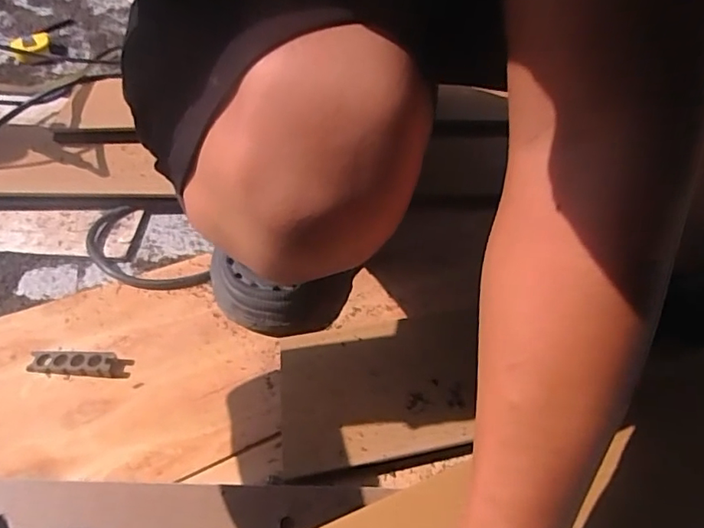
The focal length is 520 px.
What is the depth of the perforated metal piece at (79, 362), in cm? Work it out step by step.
Endpoints: (32, 357), (133, 364)
True size ≈ 10.8 cm
Size in the image = √((133 - 32)² + (364 - 357)²) = 101 px
Distance from the camera = focal length × true size / size in the image = 520 × 10.8 / 101 = 55.6 cm
